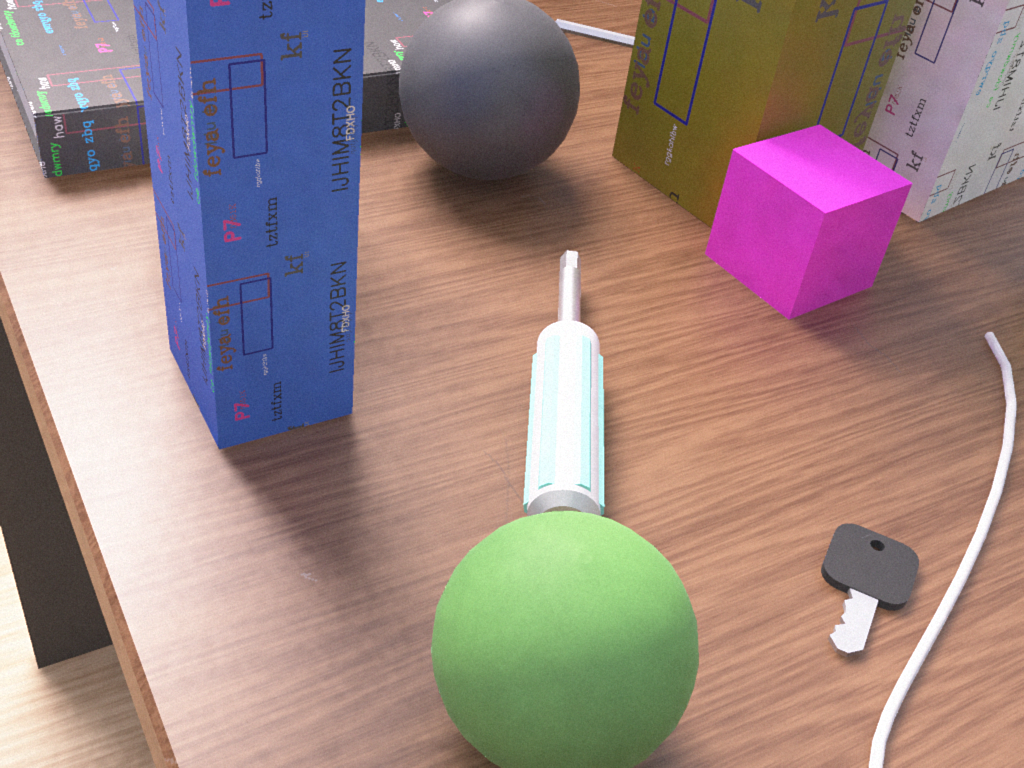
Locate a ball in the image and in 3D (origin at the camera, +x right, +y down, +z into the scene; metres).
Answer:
(489, 87), at (-0.008, -0.101, 0.392)

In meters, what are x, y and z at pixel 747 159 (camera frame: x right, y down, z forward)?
(0.079, -0.075, 0.386)

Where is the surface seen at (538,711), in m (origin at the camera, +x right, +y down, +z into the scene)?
(0.005, 0.062, 0.219)

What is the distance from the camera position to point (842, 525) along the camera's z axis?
1.042ft

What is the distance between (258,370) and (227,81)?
0.084 metres

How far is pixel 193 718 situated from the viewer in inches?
10.00

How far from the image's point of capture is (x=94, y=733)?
1112 mm

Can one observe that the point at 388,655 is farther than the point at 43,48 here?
No

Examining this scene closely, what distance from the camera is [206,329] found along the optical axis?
0.292 meters

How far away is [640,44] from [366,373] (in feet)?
0.570

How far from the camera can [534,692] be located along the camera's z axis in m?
0.218

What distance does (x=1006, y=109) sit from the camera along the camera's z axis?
1.445ft

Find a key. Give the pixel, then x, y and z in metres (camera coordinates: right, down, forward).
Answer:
(866, 581), at (0.093, 0.052, 0.303)

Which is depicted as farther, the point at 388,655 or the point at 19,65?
the point at 19,65

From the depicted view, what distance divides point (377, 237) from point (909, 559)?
0.671 feet

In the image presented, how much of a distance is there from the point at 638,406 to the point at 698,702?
0.104 meters

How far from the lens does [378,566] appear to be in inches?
11.50

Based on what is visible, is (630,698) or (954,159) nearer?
(630,698)

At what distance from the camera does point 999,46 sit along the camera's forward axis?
40.7cm
